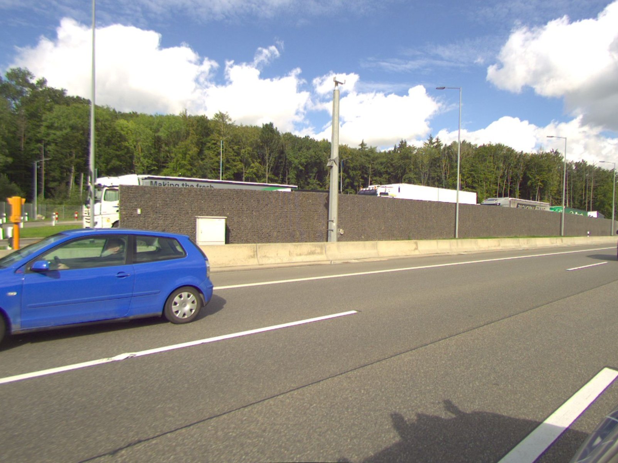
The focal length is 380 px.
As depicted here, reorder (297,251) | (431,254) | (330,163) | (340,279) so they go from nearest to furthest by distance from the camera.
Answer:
1. (340,279)
2. (297,251)
3. (330,163)
4. (431,254)

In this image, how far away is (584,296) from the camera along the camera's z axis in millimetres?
8397

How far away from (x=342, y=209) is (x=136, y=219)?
11157mm

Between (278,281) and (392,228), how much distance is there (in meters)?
16.6

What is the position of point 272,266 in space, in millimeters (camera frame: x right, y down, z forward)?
(-1313, 1225, 13915)

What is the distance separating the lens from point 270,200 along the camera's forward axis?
1976 centimetres

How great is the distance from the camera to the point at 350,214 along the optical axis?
23145 millimetres

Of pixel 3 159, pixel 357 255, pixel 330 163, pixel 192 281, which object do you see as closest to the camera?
pixel 192 281

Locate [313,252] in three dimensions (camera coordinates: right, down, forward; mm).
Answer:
(170, 871, 16204)

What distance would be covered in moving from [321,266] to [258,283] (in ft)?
16.1

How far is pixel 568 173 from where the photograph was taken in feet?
155

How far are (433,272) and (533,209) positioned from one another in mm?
35087

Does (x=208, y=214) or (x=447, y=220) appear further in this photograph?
(x=447, y=220)

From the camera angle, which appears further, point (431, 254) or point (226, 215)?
point (431, 254)

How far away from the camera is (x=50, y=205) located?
7206 centimetres

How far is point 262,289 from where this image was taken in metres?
9.06

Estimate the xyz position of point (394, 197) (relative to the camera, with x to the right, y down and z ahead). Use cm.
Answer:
(581, -222, 2580)

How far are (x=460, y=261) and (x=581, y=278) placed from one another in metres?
5.77

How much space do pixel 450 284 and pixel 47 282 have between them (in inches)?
347

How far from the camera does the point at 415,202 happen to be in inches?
1078

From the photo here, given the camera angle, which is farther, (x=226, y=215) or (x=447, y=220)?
(x=447, y=220)

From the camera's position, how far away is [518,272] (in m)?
12.9

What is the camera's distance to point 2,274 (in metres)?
4.78
